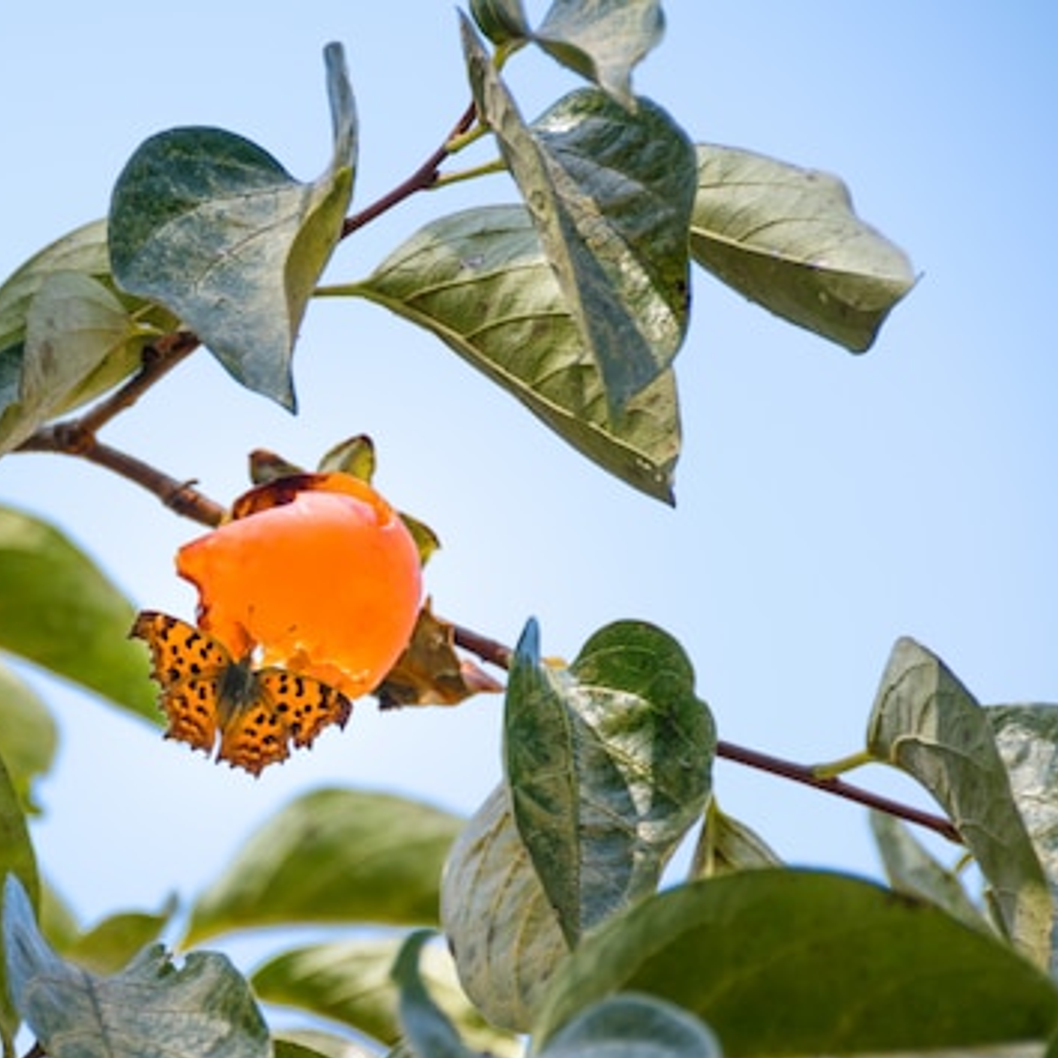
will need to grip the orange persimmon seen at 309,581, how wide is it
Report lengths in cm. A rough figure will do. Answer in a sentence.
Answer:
A gripper closing on the orange persimmon seen at 309,581 needs an opening of about 6 cm.
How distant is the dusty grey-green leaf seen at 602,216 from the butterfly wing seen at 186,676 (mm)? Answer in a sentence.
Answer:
The real-world distance between the butterfly wing seen at 186,676 and the dusty grey-green leaf seen at 602,216 is approximately 175 mm.
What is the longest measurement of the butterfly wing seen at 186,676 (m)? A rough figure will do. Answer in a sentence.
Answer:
The longest visible dimension of the butterfly wing seen at 186,676 is 0.04 m.
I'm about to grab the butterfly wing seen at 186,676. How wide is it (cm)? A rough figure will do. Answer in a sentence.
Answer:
The physical width of the butterfly wing seen at 186,676 comes out to 2 cm.
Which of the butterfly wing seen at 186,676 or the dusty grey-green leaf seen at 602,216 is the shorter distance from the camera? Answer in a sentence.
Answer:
Measured from the camera, the closer of the butterfly wing seen at 186,676 and the dusty grey-green leaf seen at 602,216 is the dusty grey-green leaf.
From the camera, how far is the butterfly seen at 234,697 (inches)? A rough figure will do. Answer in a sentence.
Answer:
In camera coordinates, the butterfly seen at 234,697 has a depth of 32 in.
